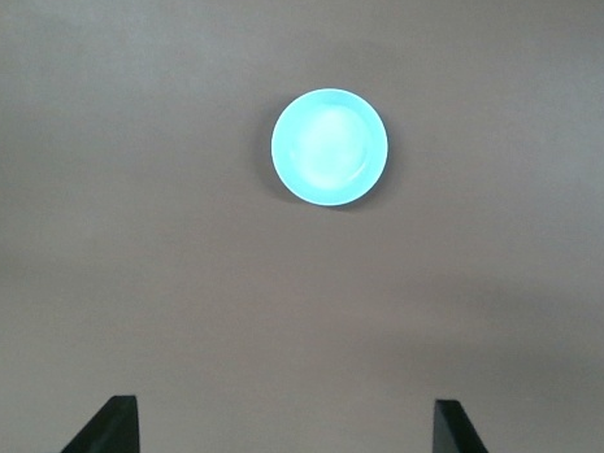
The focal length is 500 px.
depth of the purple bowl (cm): Purple bowl not found
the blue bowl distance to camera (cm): 55.7
